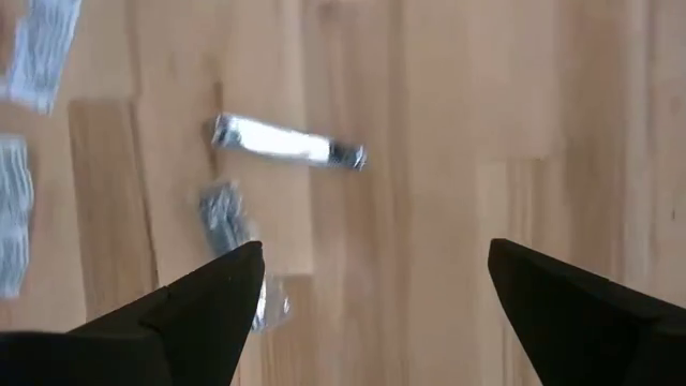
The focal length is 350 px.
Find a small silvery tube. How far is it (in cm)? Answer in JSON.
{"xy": [272, 140], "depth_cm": 18.4}
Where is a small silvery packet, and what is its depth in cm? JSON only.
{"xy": [44, 33], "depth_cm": 18.6}
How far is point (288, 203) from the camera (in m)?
0.19
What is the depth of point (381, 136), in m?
0.18
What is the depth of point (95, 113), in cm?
18.8
